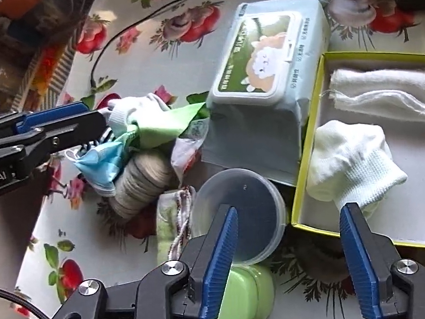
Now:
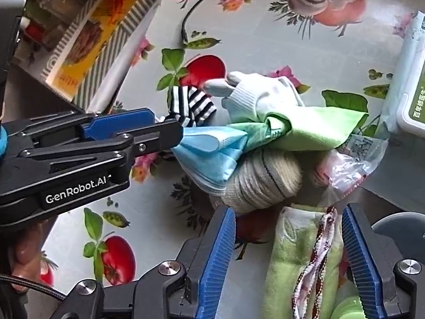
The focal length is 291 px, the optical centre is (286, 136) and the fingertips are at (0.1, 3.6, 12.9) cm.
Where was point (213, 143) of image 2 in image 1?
[95, 155]
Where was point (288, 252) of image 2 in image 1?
[164, 231]
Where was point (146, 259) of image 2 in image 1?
[89, 272]
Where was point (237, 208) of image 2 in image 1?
[128, 205]
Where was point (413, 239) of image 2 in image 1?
[237, 193]
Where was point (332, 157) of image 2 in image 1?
[176, 143]
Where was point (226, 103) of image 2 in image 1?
[109, 125]
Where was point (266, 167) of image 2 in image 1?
[135, 165]
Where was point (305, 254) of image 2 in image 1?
[174, 229]
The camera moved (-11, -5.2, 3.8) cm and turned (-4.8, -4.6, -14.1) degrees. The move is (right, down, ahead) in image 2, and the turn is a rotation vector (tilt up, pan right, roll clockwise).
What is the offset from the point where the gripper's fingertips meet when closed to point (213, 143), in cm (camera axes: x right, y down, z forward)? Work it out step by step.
In image 1: (95, 155)
Lens distortion: too large to triangulate
Estimated depth ≈ 22.6 cm
Right of the camera = (x - centre x) · depth / focal length = (213 - 286) · 22.6 / 291 = -5.7 cm
Down from the camera = (y - centre y) · depth / focal length = (143 - 136) · 22.6 / 291 = 0.5 cm
From the fingertips = (right, down, depth) - fingertips = (-5.7, 0.5, 22.6) - (0.1, 3.6, 12.9) = (-5.8, -3.1, 9.7) cm
Between the fingers? no
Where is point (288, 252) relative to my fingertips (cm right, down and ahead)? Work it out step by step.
In image 1: (164, 231)
Lens distortion: too large to triangulate
Estimated depth ≈ 21.8 cm
Right of the camera ≈ 0.2 cm
Down from the camera ≈ 9.2 cm
From the fingertips = (right, down, depth) - fingertips = (0.2, 9.2, 21.8) - (0.1, 3.6, 12.9) = (0.1, 5.6, 8.9) cm
Between the fingers? no
